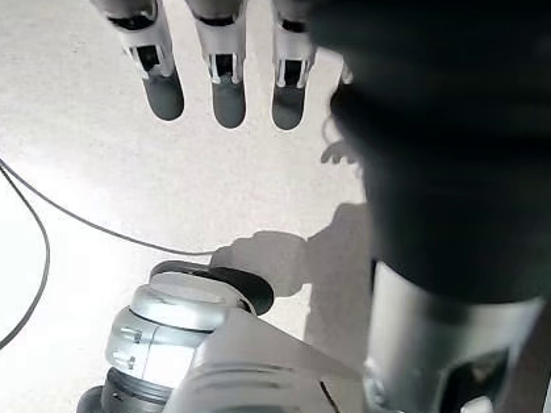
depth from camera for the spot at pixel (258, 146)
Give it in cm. 70.5
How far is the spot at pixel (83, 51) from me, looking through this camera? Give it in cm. 62.2
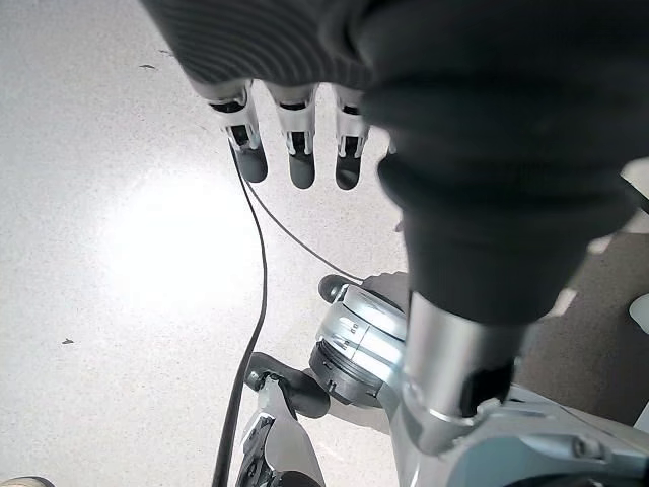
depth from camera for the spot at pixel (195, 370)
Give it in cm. 59.6
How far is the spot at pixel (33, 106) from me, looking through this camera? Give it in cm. 57.0
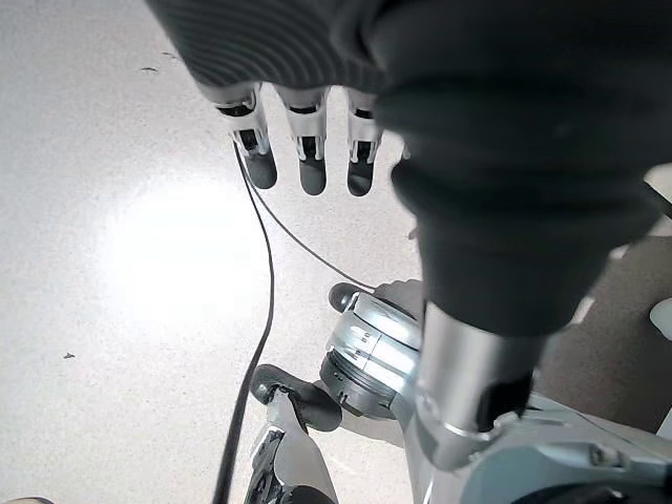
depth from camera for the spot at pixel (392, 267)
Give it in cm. 61.6
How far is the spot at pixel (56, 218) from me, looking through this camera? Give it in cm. 57.3
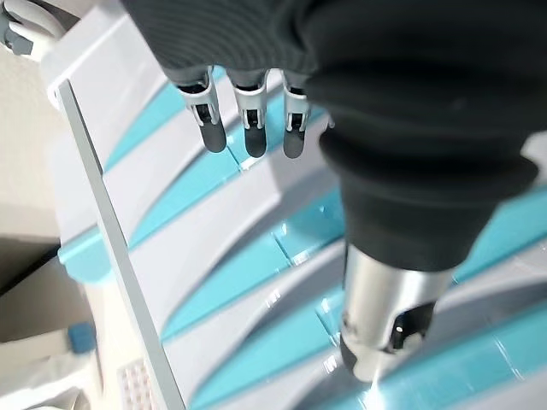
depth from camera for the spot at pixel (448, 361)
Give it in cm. 18.0
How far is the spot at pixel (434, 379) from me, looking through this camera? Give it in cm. 18.1
